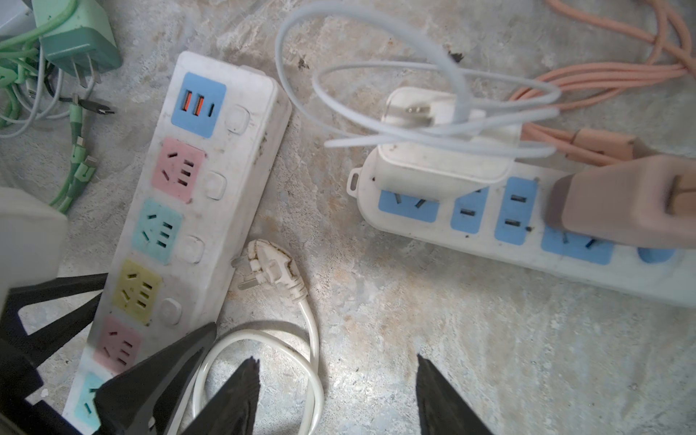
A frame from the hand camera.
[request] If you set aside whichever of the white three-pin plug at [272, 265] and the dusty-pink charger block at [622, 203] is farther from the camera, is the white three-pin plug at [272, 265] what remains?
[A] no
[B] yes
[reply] [A] no
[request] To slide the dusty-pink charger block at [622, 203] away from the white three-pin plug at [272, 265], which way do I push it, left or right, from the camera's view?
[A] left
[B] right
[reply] [B] right
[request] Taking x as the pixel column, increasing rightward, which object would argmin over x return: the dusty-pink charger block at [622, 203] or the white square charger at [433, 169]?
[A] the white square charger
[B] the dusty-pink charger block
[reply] [A] the white square charger
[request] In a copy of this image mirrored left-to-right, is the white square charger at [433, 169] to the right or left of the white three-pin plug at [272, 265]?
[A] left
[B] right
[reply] [A] left
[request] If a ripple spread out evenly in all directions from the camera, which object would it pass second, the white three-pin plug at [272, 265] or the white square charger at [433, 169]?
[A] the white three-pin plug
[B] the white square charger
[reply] [A] the white three-pin plug
